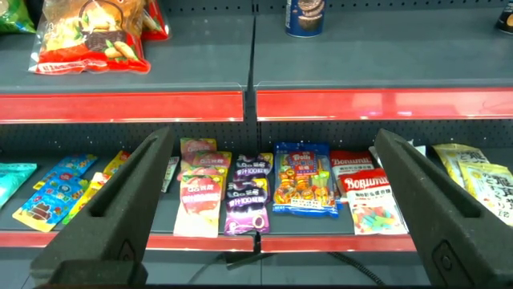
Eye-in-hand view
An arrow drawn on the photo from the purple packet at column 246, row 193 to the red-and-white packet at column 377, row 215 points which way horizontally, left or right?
right
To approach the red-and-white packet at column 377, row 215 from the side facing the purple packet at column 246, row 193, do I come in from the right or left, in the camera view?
left
